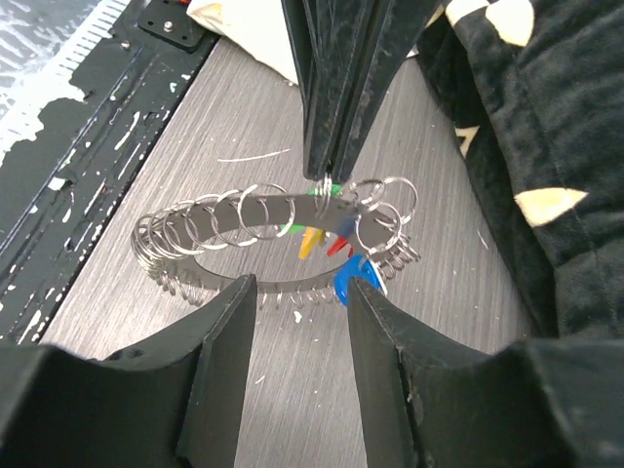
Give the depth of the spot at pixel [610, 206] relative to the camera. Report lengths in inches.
12.4 in
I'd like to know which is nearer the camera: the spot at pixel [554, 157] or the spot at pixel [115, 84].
The spot at pixel [554, 157]
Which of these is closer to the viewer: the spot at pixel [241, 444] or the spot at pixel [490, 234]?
The spot at pixel [241, 444]
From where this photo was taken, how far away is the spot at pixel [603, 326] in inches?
11.8 in
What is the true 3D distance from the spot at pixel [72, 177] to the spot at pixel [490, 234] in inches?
17.7 in
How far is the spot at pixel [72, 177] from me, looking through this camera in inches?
13.8 in
